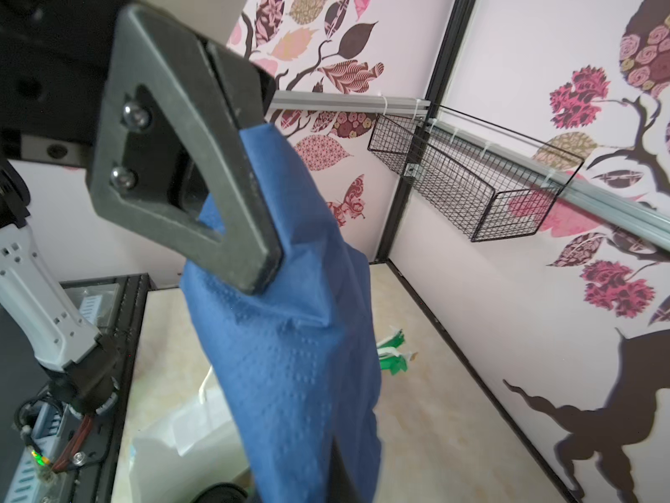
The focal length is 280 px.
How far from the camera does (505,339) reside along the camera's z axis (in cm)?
66.5

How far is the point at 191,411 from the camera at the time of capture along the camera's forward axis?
27.3 centimetres

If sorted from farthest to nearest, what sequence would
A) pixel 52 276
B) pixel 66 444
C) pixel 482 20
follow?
pixel 482 20
pixel 66 444
pixel 52 276

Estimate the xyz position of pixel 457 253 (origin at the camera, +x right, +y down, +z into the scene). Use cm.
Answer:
(30.2, 0.3, 75.3)

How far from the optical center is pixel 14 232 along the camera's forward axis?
0.933 feet

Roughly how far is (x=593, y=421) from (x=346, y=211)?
636mm

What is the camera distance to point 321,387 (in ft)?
0.23

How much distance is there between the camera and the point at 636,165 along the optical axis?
0.45 m

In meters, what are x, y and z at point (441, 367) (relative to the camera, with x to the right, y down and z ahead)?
(0.238, 0.246, 0.687)

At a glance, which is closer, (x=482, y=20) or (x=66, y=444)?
(x=66, y=444)

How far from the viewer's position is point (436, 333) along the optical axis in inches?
30.11

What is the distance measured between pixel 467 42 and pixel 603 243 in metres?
0.47

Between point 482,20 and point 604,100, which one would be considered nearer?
point 604,100

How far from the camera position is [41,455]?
1.278 ft

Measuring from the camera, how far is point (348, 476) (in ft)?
0.20

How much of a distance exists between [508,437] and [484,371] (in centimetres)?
13.6

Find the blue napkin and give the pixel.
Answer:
(295, 348)

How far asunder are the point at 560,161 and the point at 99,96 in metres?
0.65
